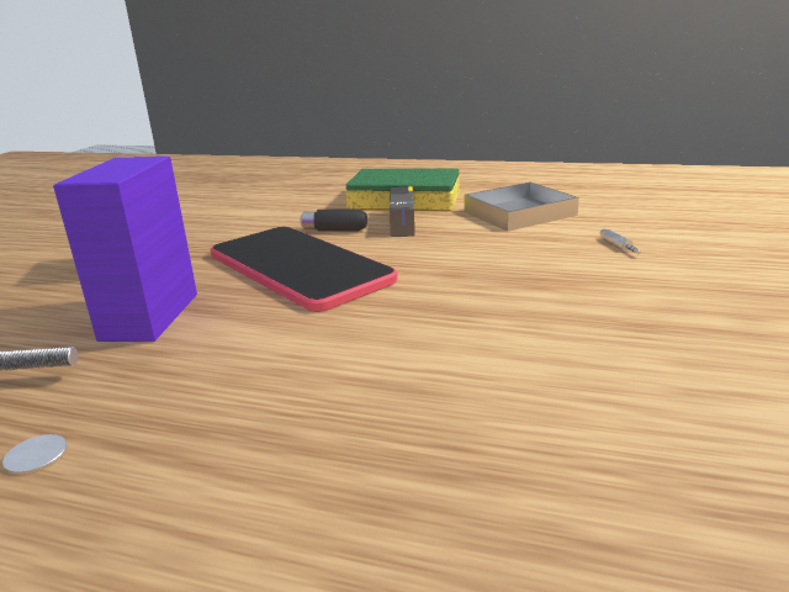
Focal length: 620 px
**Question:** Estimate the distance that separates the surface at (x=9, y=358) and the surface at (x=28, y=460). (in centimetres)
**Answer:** 8 centimeters.

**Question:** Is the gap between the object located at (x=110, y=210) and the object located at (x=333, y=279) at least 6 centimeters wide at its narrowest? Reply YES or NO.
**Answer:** NO.

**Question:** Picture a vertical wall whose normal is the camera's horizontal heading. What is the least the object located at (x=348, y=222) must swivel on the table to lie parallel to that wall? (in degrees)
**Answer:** 8 deg.

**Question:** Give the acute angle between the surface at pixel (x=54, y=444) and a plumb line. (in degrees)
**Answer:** 90 deg.

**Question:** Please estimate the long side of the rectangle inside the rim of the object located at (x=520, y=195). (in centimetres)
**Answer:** 7 centimeters.

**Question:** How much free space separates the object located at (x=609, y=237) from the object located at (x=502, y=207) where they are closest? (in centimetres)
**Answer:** 5 centimeters.

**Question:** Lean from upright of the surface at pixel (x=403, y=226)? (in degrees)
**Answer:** 0 deg.

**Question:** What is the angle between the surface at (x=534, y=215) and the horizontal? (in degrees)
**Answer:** 90 deg.

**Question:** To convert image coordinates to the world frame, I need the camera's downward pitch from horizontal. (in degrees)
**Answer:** 25 deg.

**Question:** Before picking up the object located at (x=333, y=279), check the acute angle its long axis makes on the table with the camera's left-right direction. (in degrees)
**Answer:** 49 deg.

